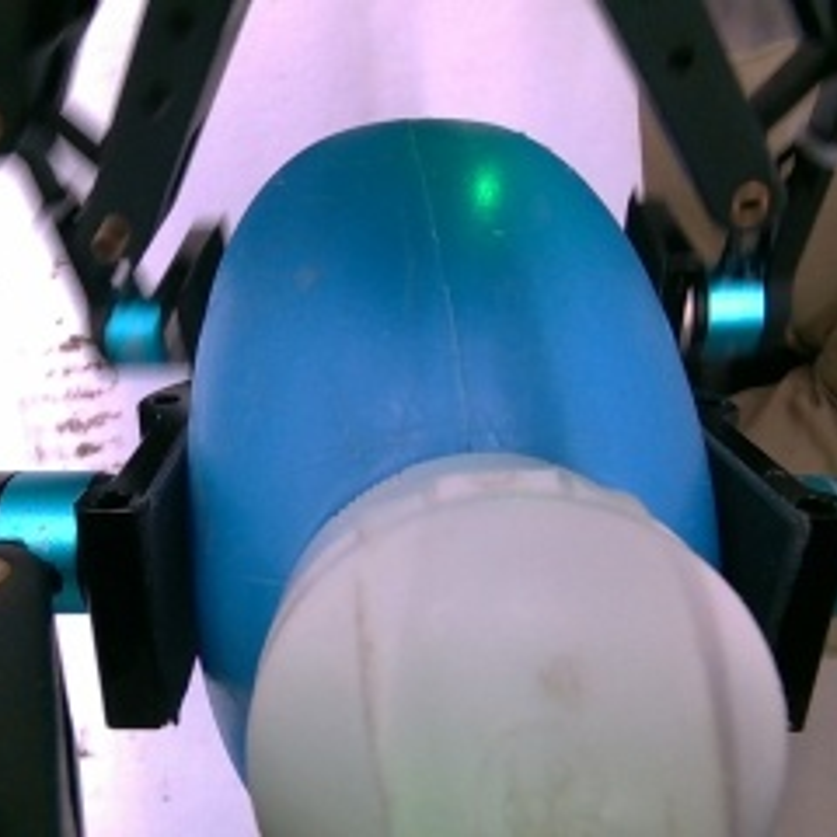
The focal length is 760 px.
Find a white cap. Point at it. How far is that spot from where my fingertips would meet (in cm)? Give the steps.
Where the fingertips would meet: at (432, 462), depth ≈ 11.2 cm
White cap: at (517, 678), depth ≈ 5.4 cm
Ahead = object depth - fingertip depth = 5.4 - 11.2 = -5.8 cm
Right of the fingertips ≈ 0.1 cm
Down from the fingertips ≈ 1.2 cm
Total distance = sqrt(ahead^2 + right^2 + down^2) = sqrt((-5.8)^2 + 0.1^2 + 1.2^2) = 5.9 cm
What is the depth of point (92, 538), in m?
0.080
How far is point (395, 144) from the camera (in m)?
0.094
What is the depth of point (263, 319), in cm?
8.8
